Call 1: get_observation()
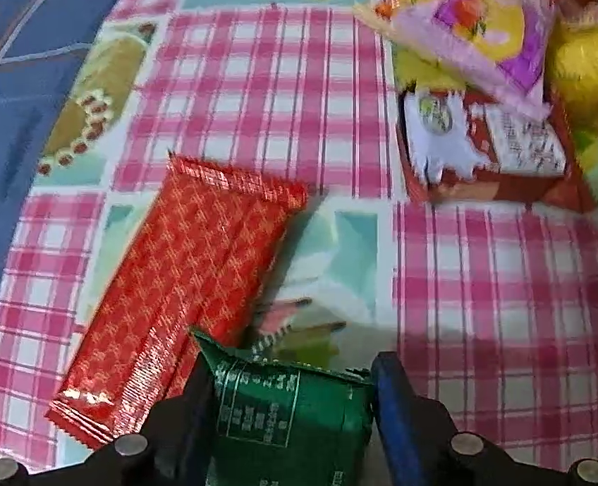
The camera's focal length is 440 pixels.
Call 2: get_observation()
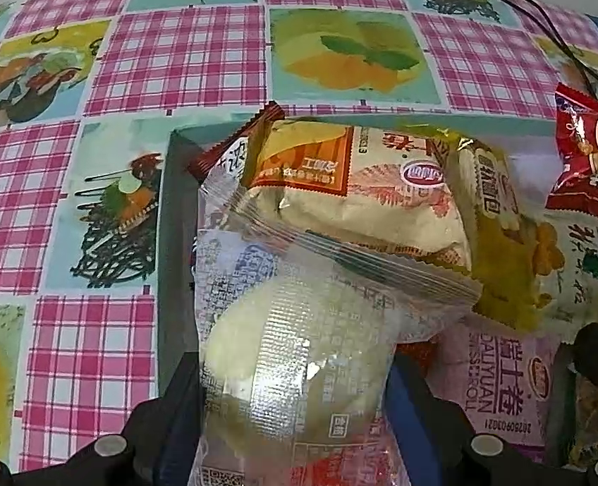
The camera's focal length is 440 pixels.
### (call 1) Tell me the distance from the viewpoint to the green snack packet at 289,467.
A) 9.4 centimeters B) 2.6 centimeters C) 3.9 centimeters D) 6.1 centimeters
A)

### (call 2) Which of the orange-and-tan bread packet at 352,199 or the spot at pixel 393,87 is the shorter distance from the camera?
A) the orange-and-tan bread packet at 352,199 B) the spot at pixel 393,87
A)

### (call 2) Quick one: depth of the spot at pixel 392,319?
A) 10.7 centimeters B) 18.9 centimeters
A)

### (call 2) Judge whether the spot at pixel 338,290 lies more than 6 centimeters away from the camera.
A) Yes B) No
A)

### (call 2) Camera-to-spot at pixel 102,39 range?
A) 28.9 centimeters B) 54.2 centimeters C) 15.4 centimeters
A)

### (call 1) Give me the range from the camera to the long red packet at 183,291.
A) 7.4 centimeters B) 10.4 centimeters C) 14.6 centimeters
C)

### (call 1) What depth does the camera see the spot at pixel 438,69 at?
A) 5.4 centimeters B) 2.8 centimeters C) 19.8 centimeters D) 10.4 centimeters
C)

